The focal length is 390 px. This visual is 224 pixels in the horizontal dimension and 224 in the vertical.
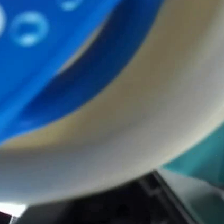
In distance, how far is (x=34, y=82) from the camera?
0.07 meters

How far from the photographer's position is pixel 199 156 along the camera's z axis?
8.5 centimetres

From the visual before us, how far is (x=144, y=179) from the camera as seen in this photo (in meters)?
0.11

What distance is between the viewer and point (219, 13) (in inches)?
2.90

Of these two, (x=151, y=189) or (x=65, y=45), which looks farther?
(x=151, y=189)

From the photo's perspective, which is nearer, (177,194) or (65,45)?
(65,45)

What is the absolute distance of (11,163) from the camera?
0.10 metres

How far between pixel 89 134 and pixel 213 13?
40mm

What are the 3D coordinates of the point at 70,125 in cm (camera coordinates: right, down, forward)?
(-1.0, 0.3, 9.5)

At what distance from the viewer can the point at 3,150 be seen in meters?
0.10

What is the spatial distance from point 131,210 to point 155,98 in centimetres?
4.5

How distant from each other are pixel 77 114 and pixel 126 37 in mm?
23

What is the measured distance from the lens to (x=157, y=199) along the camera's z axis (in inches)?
4.12

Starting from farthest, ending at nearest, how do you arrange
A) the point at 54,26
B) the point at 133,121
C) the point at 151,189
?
the point at 151,189
the point at 133,121
the point at 54,26

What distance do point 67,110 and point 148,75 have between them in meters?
0.02

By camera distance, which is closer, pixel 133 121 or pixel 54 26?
pixel 54 26

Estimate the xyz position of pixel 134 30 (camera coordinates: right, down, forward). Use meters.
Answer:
(0.005, -0.017, 0.082)

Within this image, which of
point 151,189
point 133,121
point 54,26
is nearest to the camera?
point 54,26

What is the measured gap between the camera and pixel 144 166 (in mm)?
84

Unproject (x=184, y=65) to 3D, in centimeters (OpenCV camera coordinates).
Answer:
(1.5, -1.0, 8.1)

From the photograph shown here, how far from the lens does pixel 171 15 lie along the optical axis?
0.265ft
